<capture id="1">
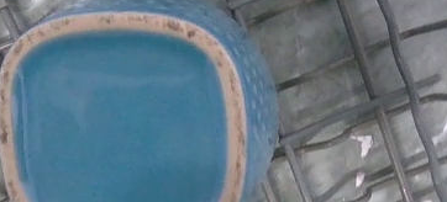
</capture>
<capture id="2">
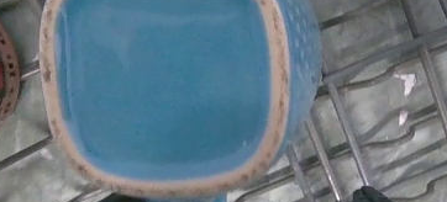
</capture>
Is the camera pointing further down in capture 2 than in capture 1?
yes
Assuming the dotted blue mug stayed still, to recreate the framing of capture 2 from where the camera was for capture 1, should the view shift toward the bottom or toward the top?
toward the bottom
